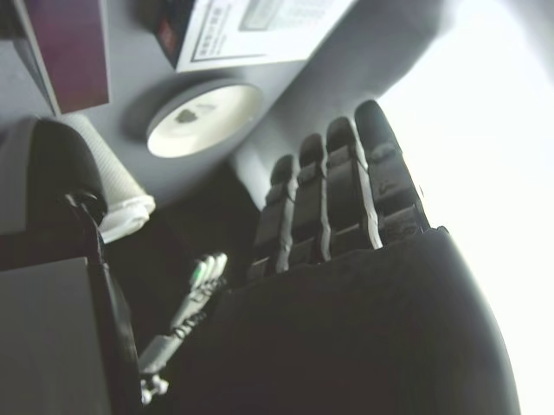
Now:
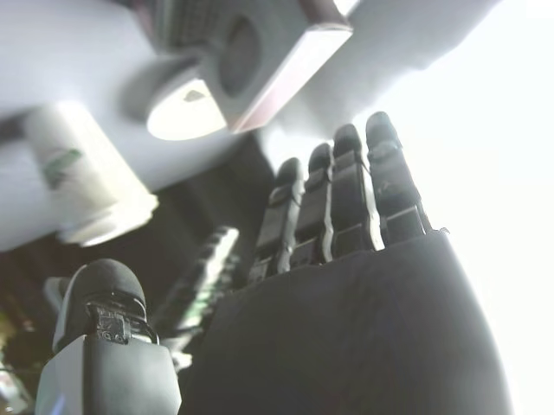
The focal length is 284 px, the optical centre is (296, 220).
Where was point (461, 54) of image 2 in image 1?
[406, 76]
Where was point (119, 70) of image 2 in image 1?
[131, 88]
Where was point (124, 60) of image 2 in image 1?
[137, 79]
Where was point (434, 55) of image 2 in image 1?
[384, 79]
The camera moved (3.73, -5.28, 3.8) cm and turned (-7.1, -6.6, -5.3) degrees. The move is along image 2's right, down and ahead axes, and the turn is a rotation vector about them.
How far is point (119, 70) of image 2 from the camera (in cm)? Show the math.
In image 1: (131, 88)
Lens distortion: small
Without the rotation = (131, 88) rotated by (7.1, 6.6, 5.3) degrees = (177, 38)
Parallax in x = 177 - 119 = 58 px
Pixels from centre = 177 - 296 = -119 px
Depth = (focal length × move right - pixels from centre × move ahead) / parallax = (284 × 3.73 - (-119) × 3.8) / 58 = (1059.32 - (-452.2)) / 58 = 1511.52 / 58 = 26.1 cm
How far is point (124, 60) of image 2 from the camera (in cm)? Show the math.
In image 1: (137, 79)
Lens distortion: small
Without the rotation = (137, 79) rotated by (7.1, 6.6, 5.3) degrees = (183, 28)
Parallax in x = 183 - 124 = 59 px
Pixels from centre = 183 - 296 = -113 px
Depth = (focal length × move right - pixels from centre × move ahead) / parallax = (284 × 3.73 - (-113) × 3.8) / 59 = (1059.32 - (-429.4)) / 59 = 1488.72 / 59 = 25.2 cm
